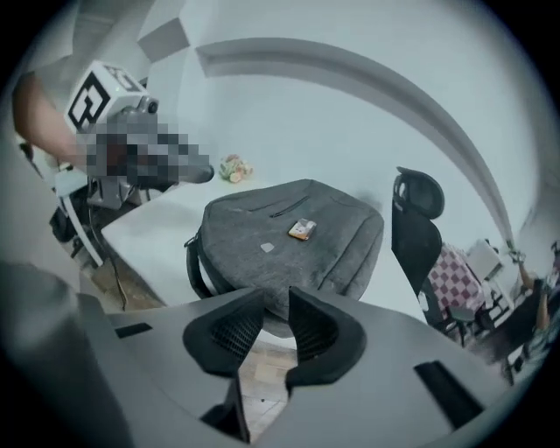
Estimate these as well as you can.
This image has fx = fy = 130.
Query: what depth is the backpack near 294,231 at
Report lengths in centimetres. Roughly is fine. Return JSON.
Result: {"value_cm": 25}
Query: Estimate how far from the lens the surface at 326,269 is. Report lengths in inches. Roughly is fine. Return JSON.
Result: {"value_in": 8}
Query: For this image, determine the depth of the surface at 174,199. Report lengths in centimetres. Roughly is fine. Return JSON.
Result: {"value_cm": 36}
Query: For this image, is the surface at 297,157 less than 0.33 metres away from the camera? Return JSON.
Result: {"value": false}
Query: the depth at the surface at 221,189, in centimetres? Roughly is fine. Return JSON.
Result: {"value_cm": 48}
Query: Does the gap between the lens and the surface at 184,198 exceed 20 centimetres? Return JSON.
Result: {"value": true}
